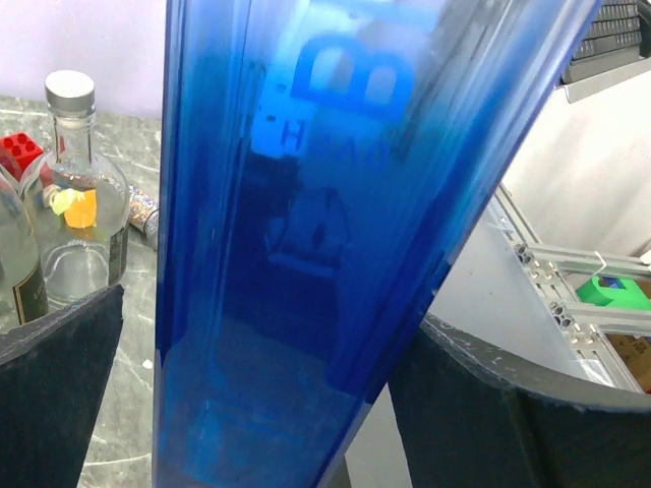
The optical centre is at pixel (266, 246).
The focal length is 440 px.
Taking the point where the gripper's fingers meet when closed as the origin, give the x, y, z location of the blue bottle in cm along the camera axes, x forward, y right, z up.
(-7.3, 2.1, 4.2)
